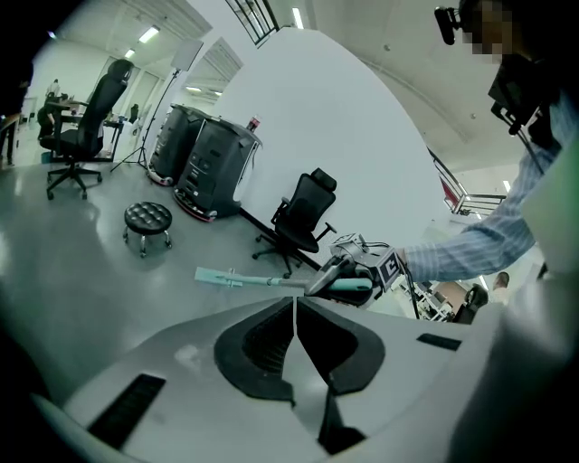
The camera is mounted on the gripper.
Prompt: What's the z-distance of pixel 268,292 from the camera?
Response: 1130 mm.

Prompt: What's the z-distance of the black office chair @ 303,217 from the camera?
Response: 1678 mm.

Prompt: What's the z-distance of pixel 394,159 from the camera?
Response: 1424 mm.

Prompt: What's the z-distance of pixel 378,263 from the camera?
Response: 207 mm.

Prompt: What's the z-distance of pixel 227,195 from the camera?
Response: 1518 mm.

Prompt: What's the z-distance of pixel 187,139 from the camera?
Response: 1289 mm.

